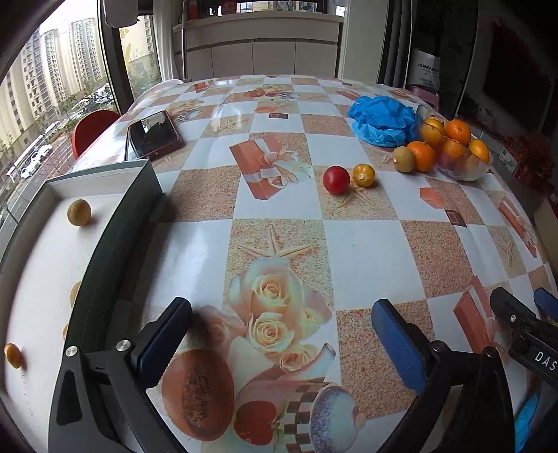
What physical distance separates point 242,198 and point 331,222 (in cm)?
6.9

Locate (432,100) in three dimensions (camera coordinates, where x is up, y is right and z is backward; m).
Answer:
(1.054, 1.156, -1.083)

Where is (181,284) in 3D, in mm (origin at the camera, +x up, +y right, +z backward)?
(-28, -61, -119)

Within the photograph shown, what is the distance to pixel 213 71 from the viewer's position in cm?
111.7

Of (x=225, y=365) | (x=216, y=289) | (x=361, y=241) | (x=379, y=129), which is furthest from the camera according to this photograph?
(x=379, y=129)

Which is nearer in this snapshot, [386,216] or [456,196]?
[386,216]

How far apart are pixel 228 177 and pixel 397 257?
0.148 metres

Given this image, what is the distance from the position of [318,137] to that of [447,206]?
159 mm

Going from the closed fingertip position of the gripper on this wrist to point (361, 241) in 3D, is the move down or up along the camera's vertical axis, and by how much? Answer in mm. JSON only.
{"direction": "up", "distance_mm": 33}

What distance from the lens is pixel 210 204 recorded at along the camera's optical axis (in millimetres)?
159

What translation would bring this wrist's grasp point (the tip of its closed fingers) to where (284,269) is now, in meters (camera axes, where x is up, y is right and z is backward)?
(0.016, 0.002, 0.003)

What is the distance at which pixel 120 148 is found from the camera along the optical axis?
0.231 meters

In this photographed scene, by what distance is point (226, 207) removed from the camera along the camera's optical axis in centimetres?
15.6

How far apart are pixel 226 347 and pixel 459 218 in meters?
0.225

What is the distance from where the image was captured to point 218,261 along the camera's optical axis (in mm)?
129

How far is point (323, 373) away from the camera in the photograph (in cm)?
9.3

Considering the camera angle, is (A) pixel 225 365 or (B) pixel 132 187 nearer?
(A) pixel 225 365

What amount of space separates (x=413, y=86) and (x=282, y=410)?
181.5 cm

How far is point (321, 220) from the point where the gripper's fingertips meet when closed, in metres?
0.059

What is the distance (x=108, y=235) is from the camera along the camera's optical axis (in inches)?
4.14

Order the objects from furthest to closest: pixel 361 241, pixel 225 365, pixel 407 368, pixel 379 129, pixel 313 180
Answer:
1. pixel 379 129
2. pixel 313 180
3. pixel 361 241
4. pixel 225 365
5. pixel 407 368

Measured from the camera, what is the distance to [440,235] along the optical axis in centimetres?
14.4

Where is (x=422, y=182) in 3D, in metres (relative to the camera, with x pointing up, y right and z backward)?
(0.059, 0.148, -0.185)

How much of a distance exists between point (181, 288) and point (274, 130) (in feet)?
0.658

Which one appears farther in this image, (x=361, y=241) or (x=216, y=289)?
(x=361, y=241)

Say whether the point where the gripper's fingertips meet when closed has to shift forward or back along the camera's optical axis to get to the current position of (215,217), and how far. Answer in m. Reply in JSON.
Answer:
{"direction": "forward", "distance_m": 0.020}

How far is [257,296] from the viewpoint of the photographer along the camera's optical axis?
117 mm
